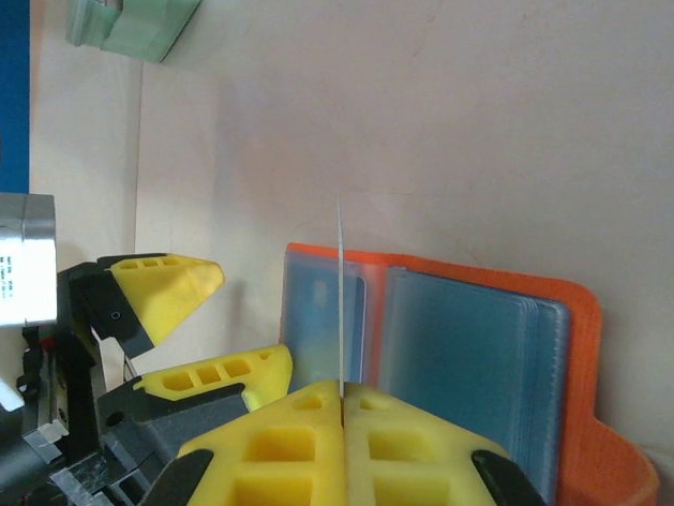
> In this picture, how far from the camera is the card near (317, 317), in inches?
7.0 in
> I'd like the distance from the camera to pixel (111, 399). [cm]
14.9 cm
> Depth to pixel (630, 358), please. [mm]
97 mm
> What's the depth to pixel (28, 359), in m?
0.177 m
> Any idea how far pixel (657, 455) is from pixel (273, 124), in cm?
22.5 cm
